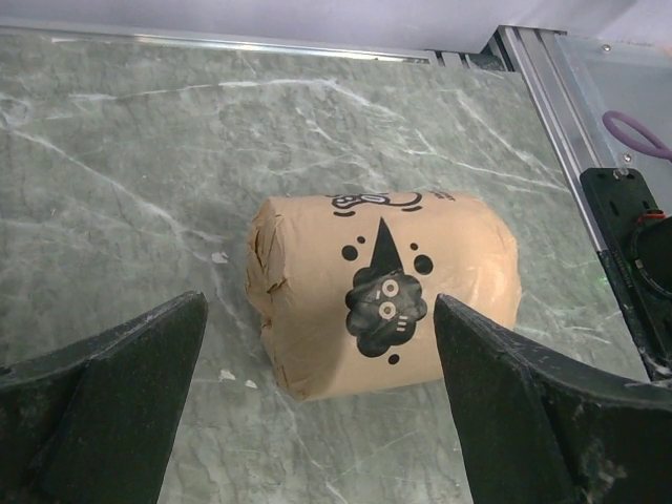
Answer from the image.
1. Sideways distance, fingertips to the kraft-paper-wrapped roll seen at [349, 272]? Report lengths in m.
Right: 0.005 meters.
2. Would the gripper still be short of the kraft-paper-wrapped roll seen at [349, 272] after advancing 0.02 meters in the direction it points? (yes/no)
Yes.
